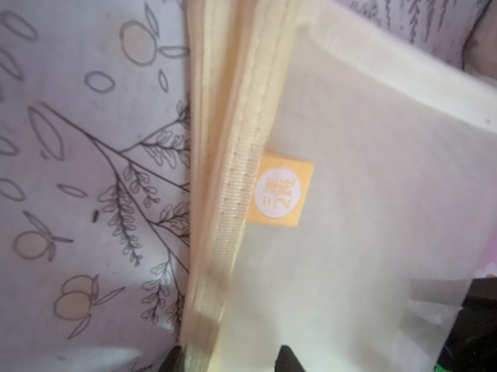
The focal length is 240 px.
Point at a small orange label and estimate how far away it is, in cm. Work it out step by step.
Location: (283, 182)
Edge pixels: (272, 223), (288, 158)
Span in the image = sqrt((288 - 272)^2 + (223 - 158)^2) = 67 px
True span: about 2.3 cm
Distance from the camera = focal length * true span / span in the image = 240 * 2.3 / 67 = 8.2 cm
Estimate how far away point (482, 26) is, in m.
0.180
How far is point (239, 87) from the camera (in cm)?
6.8
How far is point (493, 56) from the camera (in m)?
0.178
